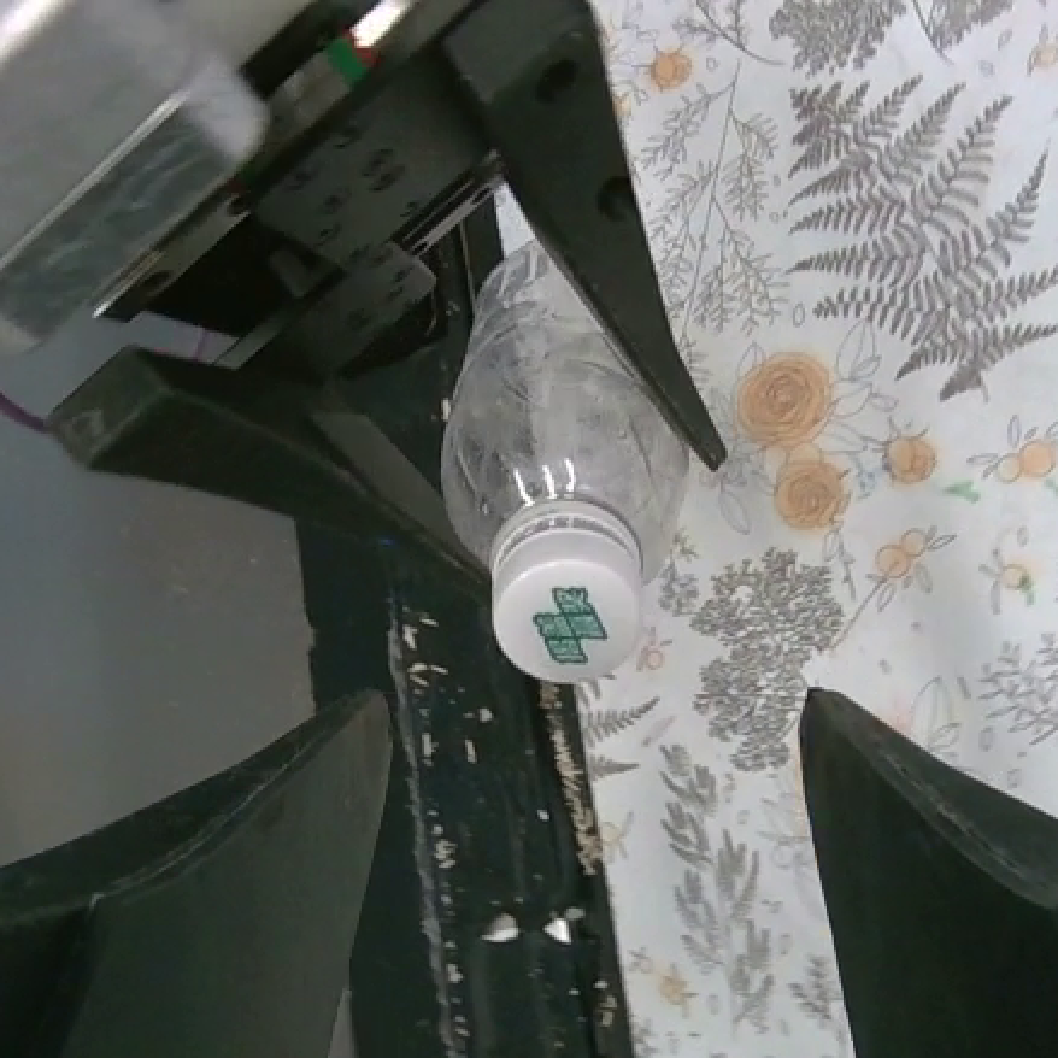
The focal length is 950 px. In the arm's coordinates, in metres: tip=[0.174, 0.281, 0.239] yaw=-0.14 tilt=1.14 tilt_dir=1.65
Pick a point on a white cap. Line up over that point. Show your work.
White cap: pixel (562, 603)
Going straight down, the gripper lands at: (861, 763)
Error right in the image: about -0.018 m
Error up in the image: about 0.023 m
Image right, in the arm's axes = (cos(yaw), sin(yaw)) = (cos(-0.14), sin(-0.14)) = (0.990, -0.140)
Image up, in the arm's axes = (-sin(yaw), cos(yaw)) = (0.140, 0.990)
Move = error right * image right + error up * image up = -0.018 * (0.990, -0.140) + 0.023 * (0.140, 0.990) = (-0.015, 0.025) m
Goal = tip + move = (0.174, 0.281) + (-0.015, 0.025) = (0.159, 0.306) m
Distance to move = sqrt((-0.015)^2 + 0.025^2) = 0.029 m
Lined up to begin with (within 0.02 m)? 0.029 >= 0.02, so no
